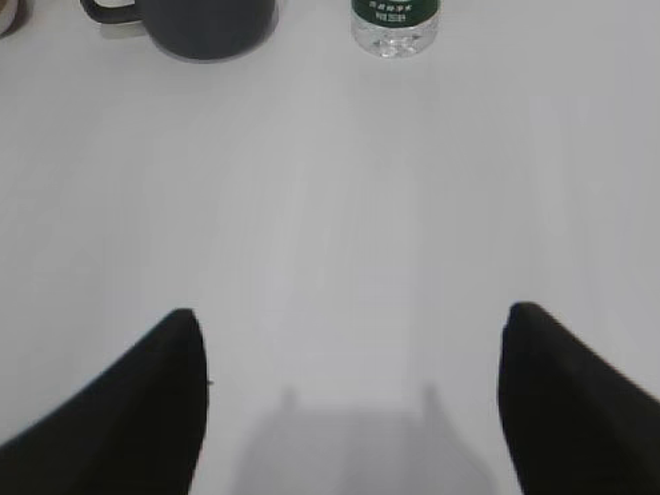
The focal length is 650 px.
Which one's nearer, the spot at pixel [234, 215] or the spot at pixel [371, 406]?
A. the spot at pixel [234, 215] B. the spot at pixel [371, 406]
B

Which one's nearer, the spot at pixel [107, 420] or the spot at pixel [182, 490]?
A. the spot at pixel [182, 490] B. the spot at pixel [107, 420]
B

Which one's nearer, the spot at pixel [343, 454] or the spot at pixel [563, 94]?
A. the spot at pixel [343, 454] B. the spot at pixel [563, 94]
A

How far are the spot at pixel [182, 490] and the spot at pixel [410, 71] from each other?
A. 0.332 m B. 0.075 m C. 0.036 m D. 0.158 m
A

